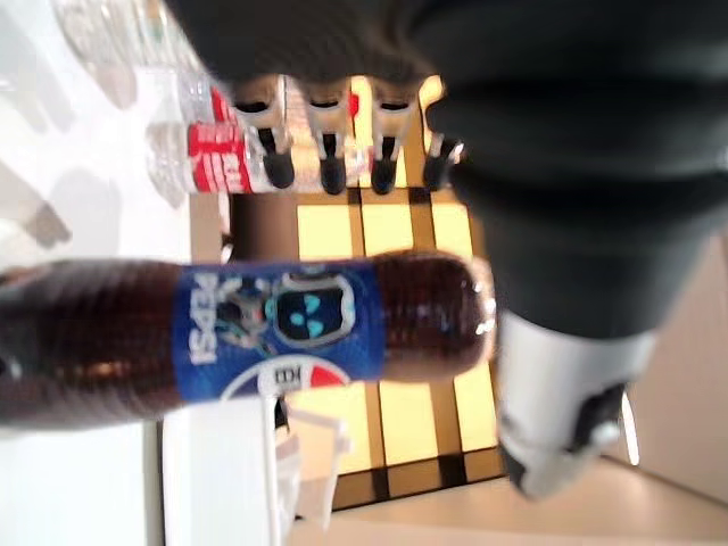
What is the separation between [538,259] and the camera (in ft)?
0.213

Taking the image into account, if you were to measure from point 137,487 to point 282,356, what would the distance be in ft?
0.609

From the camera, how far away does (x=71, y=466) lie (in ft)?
0.525

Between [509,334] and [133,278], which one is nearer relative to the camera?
[509,334]

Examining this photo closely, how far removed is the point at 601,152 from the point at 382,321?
78 mm

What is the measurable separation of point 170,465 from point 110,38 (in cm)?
25.6

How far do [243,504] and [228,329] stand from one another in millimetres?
237

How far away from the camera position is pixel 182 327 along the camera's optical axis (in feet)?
0.361

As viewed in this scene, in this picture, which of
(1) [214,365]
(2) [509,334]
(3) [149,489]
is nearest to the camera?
(2) [509,334]

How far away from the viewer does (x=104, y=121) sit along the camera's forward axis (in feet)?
0.679

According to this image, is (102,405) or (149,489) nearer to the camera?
(102,405)

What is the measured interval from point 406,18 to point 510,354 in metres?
0.068

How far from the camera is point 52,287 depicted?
110 millimetres

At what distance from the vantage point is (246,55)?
0.252 feet

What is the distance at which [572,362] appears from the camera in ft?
0.240

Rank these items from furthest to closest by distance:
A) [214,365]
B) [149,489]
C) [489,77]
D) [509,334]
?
[149,489] > [214,365] > [509,334] > [489,77]

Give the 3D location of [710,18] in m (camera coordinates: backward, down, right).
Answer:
(-0.042, -0.033, 0.041)

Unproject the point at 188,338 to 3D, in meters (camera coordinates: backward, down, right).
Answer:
(-0.109, 0.014, -0.056)

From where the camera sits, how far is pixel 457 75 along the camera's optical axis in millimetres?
58

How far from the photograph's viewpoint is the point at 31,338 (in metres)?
0.101

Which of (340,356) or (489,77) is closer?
(489,77)

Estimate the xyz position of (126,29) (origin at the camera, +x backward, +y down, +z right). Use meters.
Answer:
(-0.172, -0.129, -0.119)

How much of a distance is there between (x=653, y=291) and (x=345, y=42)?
0.073 meters
